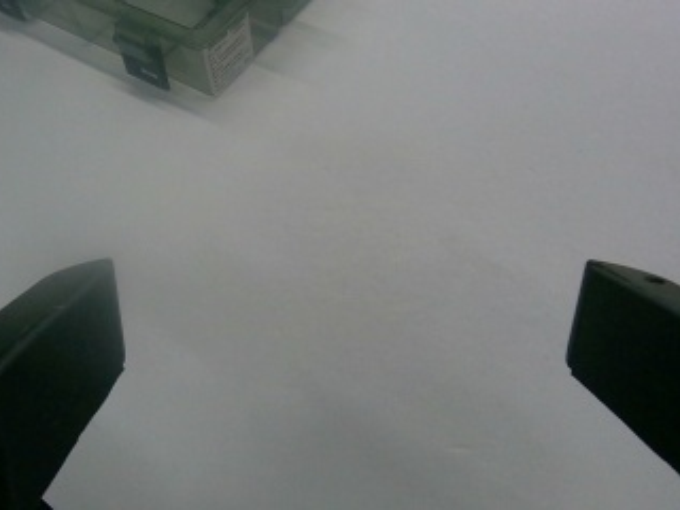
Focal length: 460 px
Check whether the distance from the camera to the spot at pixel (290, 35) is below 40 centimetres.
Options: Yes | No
Yes

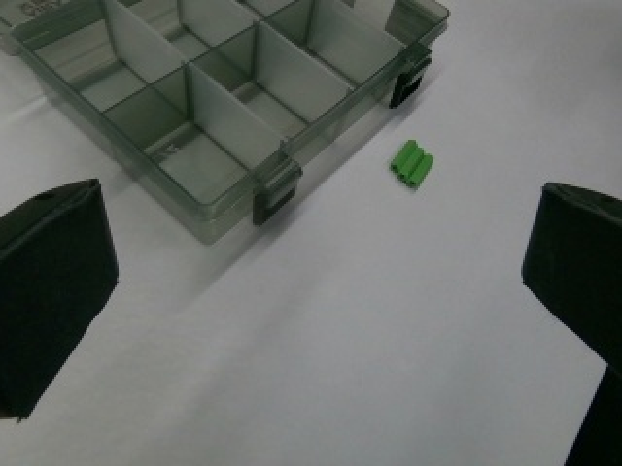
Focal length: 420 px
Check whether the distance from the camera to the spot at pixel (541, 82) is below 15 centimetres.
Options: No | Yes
No

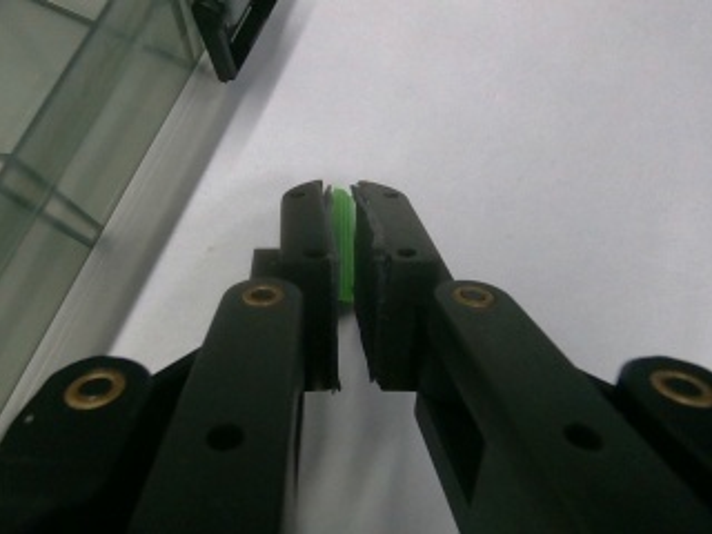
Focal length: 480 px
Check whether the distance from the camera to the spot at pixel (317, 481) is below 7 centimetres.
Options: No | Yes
No

